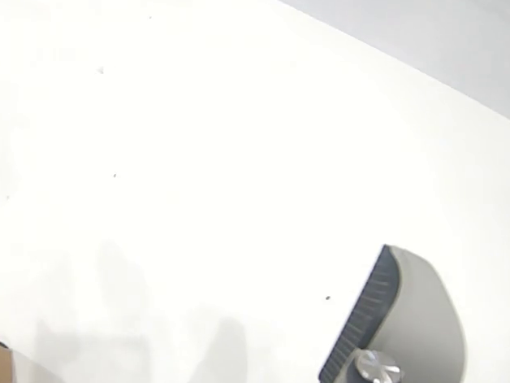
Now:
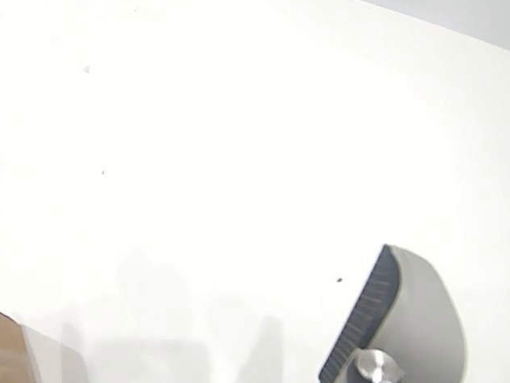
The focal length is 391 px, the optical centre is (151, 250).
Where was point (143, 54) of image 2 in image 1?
[157, 62]
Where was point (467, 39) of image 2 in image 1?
[447, 89]
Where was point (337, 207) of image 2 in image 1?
[327, 232]
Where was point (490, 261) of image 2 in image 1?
[452, 292]
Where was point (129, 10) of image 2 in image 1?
[145, 17]
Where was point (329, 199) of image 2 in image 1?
[321, 224]
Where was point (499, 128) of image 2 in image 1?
[467, 175]
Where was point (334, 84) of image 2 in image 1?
[330, 117]
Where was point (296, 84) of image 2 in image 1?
[298, 112]
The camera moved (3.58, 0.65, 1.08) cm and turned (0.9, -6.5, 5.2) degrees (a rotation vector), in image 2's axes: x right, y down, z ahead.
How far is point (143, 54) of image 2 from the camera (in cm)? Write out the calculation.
Same point in image 1: (157, 62)
Lens distortion: small
Without the rotation = (157, 62) rotated by (-0.9, 6.5, -5.2) degrees = (185, 67)
Disparity in x = 185 - 143 = 42 px
Pixels from centre = 185 - 151 = 34 px
Depth = (focal length * move right - pixels from centre * move ahead) / disparity = (391 * 3.58 - 34 * 1.08) / 42 = (1399.78 - 36.72) / 42 = 1363.06 / 42 = 32.5 cm
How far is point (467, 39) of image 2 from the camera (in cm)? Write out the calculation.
Same point in image 1: (447, 89)
Lens distortion: too large to triangulate
Depth ~ 31.7 cm
